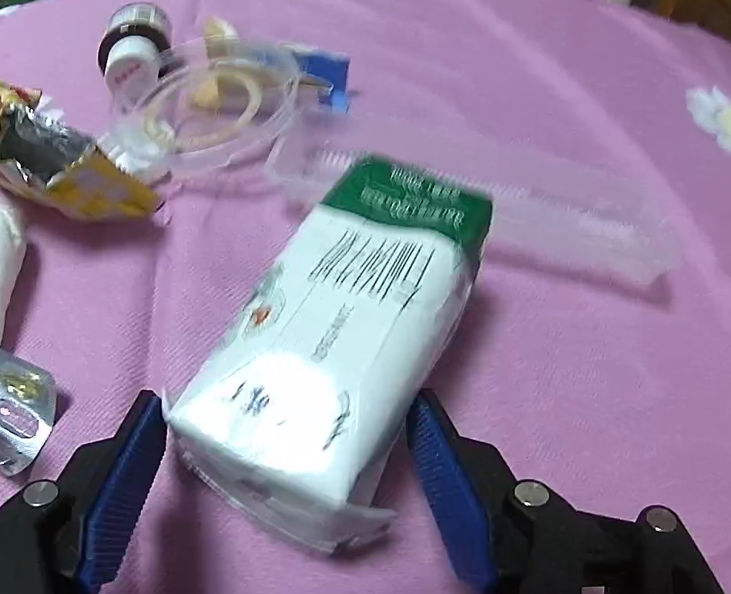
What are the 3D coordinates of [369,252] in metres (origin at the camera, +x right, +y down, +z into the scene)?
(0.001, -0.012, 0.124)

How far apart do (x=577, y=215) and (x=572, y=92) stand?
134 mm

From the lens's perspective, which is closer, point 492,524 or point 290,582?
point 492,524

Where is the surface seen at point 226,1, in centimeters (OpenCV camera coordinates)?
(-11.1, -25.8, 34.4)

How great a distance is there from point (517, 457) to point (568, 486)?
21 millimetres

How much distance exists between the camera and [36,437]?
0.383ft

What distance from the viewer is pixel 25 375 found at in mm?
120

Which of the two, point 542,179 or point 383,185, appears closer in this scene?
point 383,185

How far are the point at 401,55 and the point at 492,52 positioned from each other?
76 millimetres

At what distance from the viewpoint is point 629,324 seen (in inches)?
6.77

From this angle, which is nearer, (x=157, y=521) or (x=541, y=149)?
(x=157, y=521)

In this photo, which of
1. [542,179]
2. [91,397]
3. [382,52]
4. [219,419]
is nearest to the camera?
[219,419]

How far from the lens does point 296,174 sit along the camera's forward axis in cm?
20.1

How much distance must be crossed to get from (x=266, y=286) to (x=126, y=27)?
20.9 centimetres

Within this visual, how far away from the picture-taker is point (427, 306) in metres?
0.115

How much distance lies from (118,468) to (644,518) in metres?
0.101

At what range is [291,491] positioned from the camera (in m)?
0.090

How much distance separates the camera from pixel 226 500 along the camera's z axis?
11.6 cm

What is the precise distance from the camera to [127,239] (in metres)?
0.170

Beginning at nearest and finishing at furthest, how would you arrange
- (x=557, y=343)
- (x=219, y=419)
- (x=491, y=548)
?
1. (x=491, y=548)
2. (x=219, y=419)
3. (x=557, y=343)

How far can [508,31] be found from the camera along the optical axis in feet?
1.115

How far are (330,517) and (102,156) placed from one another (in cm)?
13.5

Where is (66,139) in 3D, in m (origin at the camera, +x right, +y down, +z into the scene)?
(-0.105, -0.058, 0.140)
